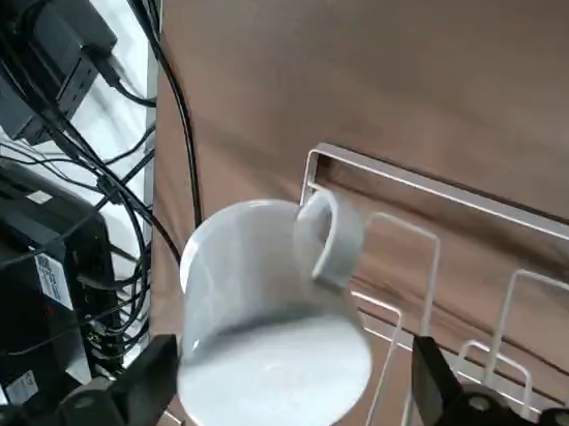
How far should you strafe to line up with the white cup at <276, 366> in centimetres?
Maybe 0.5 centimetres to the left.

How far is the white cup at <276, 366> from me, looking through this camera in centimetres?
Close to 12.9 centimetres.

